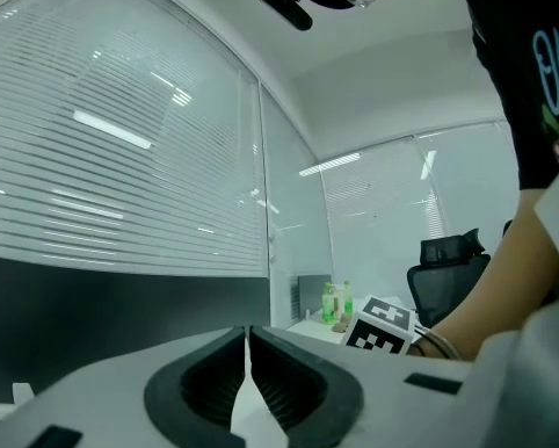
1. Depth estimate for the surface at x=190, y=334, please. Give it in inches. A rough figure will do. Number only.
13
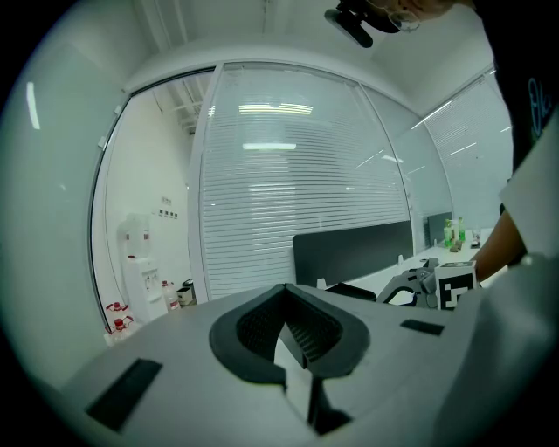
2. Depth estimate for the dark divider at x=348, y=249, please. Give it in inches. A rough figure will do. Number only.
22
